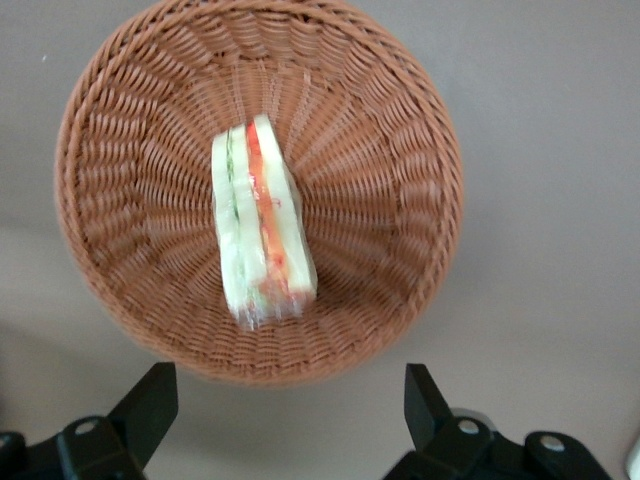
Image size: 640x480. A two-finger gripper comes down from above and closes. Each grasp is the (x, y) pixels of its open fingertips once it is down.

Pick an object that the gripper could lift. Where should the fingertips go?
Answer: [[203, 271], [328, 240]]

